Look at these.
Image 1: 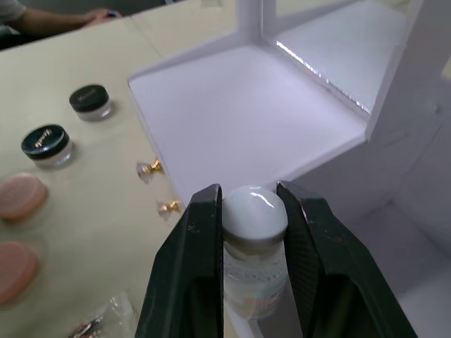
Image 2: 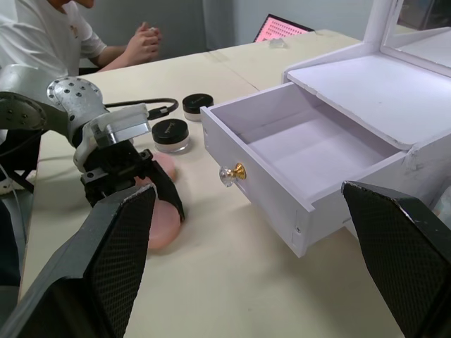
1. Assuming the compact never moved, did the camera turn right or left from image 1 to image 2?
Left
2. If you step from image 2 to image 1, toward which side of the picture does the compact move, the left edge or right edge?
Left edge
